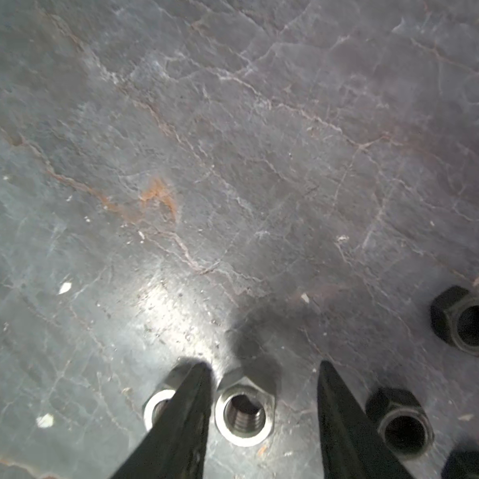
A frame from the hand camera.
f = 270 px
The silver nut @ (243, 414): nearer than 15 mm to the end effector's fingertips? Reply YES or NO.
NO

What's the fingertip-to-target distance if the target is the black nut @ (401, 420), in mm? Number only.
60

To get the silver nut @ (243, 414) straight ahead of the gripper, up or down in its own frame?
down

